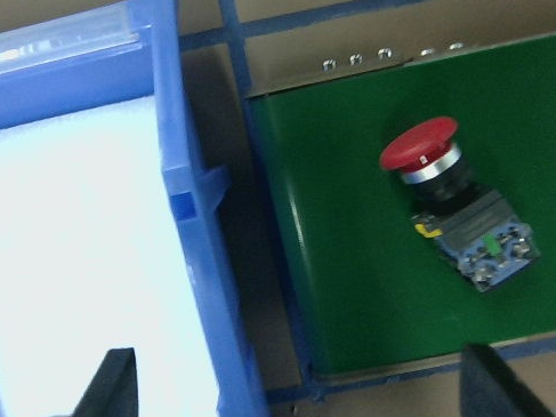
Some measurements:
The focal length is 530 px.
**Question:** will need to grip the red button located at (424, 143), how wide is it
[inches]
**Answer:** It's about 0.8in across.

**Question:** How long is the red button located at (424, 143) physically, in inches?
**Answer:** It's 1.6in long.

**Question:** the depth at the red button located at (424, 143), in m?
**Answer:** Approximately 0.249m.

